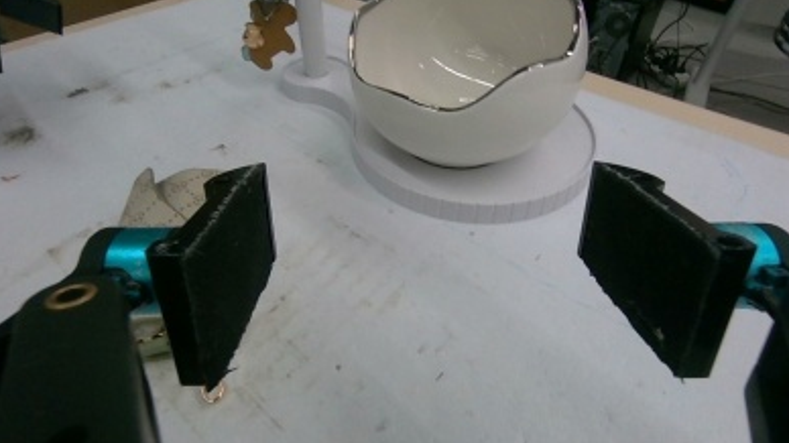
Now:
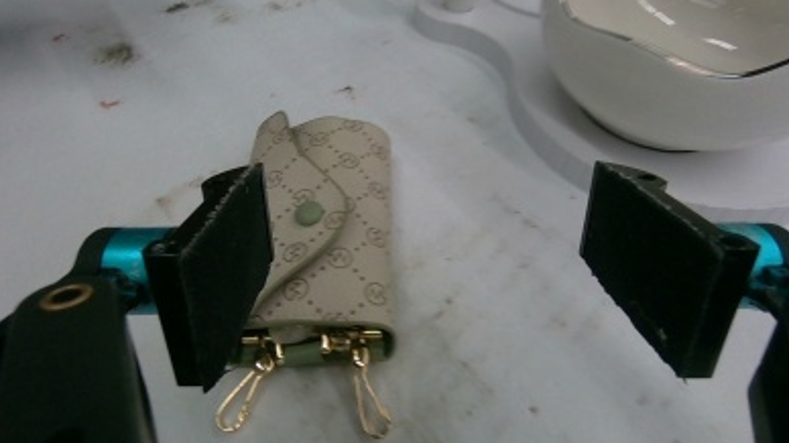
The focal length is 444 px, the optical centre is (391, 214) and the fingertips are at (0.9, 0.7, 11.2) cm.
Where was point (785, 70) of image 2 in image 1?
[494, 97]
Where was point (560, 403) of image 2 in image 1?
[359, 360]
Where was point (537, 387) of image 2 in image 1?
[344, 350]
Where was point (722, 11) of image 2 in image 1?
[489, 62]
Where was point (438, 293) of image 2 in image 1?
[275, 294]
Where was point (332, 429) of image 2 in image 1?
[180, 401]
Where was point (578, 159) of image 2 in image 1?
[393, 182]
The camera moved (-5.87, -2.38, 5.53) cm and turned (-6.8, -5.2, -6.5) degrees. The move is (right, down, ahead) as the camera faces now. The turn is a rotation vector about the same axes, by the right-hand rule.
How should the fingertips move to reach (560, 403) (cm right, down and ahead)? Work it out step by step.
Same point in image 1: (359, 360)
Lens distortion: small
Without the rotation = (359, 360) rotated by (6.8, 5.2, 6.5) degrees = (387, 301)
Disparity in x = 387 - 560 = -173 px
Pixels from centre = 387 - 391 = -4 px
Depth = (focal length * move right - pixels from centre * move ahead) / disparity = (444 * (-5.87) - (-4) * 5.53) / (-173) = (-2606.28 - (-22.12)) / (-173) = -2584.16 / (-173) = 14.9 cm
Right of the camera = (x - centre x) * depth / focal length = (560 - 391) * 14.9 / 444 = 5.7 cm
Down from the camera = (y - centre y) * depth / focal length = (403 - 214) * 14.9 / 444 = 6.3 cm
Offset = (right, down, depth) - fingertips = (5.7, 6.3, 14.9) - (0.9, 0.7, 11.2) = (4.8, 5.6, 3.7) cm
If I closed now, would that point be between the fingertips? no
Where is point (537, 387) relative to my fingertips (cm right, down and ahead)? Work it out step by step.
Same point in image 1: (344, 350)
Lens distortion: small
Without the rotation = (344, 350) rotated by (6.8, 5.2, 6.5) degrees = (374, 290)
Disparity in x = 374 - 537 = -163 px
Pixels from centre = 374 - 391 = -17 px
Depth = (focal length * move right - pixels from centre * move ahead) / disparity = (444 * (-5.87) - (-17) * 5.53) / (-163) = (-2606.28 - (-94.01)) / (-163) = -2512.27 / (-163) = 15.4 cm
Right of the camera = (x - centre x) * depth / focal length = (537 - 391) * 15.4 / 444 = 5.1 cm
Down from the camera = (y - centre y) * depth / focal length = (387 - 214) * 15.4 / 444 = 6.0 cm
Offset = (right, down, depth) - fingertips = (5.1, 6.0, 15.4) - (0.9, 0.7, 11.2) = (4.2, 5.3, 4.2) cm
If I closed now, would that point be between the fingertips? no
